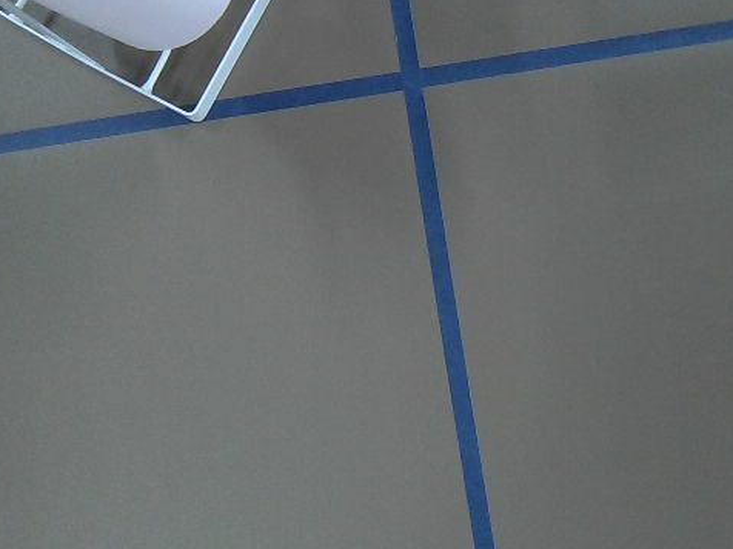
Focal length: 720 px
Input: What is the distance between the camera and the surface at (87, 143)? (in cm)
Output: 37.8 cm
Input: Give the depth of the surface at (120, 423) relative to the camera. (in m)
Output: 0.376 m
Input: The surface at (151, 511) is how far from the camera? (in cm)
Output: 37.5 cm
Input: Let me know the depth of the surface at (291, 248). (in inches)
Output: 14.6 in
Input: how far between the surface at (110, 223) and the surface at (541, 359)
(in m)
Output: 0.232 m
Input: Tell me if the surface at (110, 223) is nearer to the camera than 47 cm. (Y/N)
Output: Y
